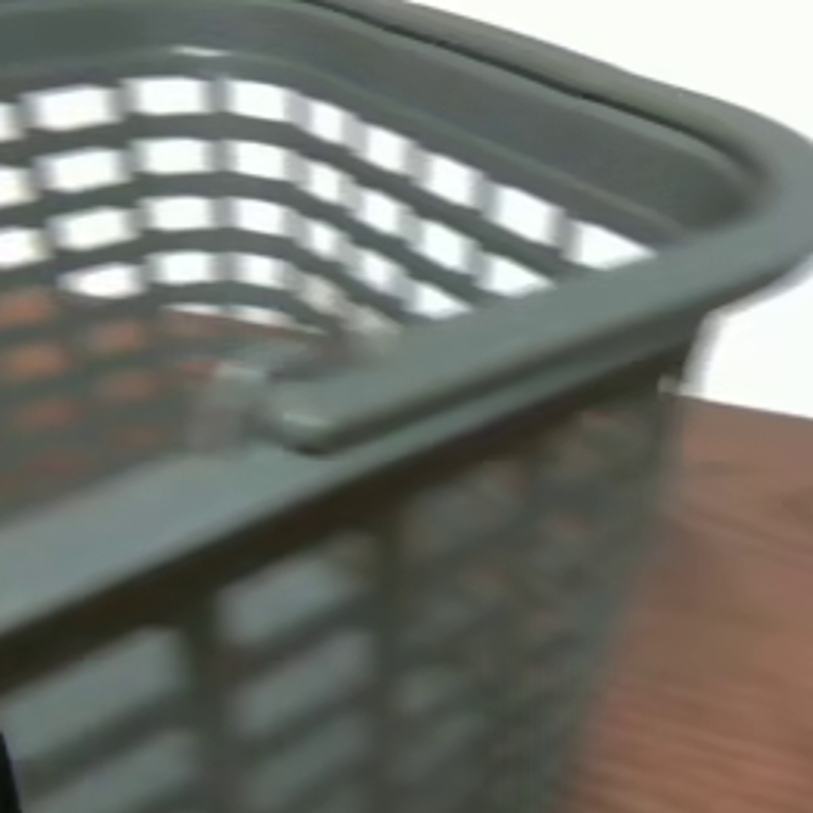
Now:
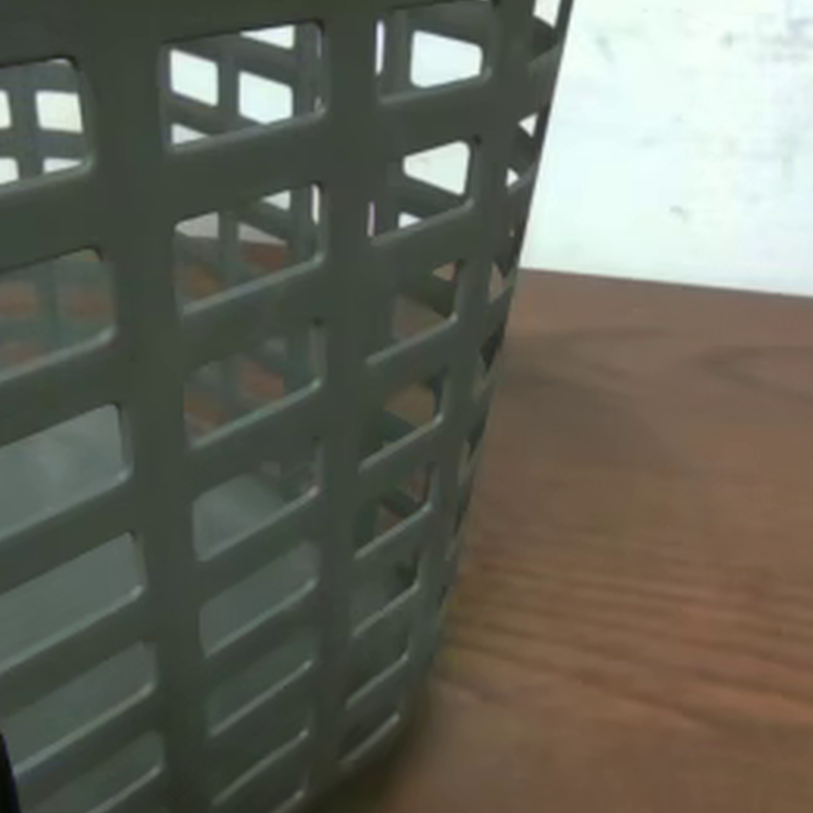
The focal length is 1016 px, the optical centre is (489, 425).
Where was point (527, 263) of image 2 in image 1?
hidden
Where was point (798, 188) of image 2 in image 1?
out of view
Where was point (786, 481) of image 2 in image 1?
out of view
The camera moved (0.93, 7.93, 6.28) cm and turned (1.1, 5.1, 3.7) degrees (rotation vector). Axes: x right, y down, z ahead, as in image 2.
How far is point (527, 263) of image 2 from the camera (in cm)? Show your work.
In image 1: hidden, so can't triangulate
Depth by eye ≈ 62.1 cm
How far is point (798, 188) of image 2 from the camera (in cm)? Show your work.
In image 1: out of view, so can't triangulate
Depth by eye ≈ 57.8 cm
